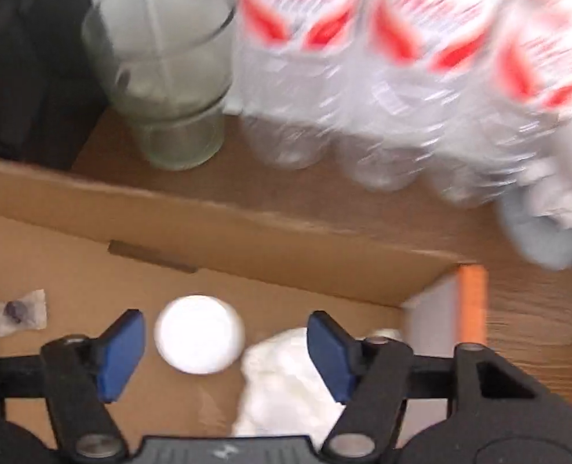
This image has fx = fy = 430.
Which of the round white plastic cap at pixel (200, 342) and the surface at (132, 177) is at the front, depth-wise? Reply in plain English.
Comparing the round white plastic cap at pixel (200, 342) with the surface at (132, 177), the nearer to the camera is the round white plastic cap at pixel (200, 342).
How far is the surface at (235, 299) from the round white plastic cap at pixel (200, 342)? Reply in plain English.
The surface at (235, 299) and the round white plastic cap at pixel (200, 342) sit about 3.7 centimeters from each other.
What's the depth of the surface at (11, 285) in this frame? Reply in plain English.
From where the picture was taken, the surface at (11, 285) is about 23.0 centimeters away.
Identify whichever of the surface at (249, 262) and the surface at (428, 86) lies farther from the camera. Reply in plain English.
Of the surface at (249, 262) and the surface at (428, 86), the one with the larger depth is the surface at (249, 262).
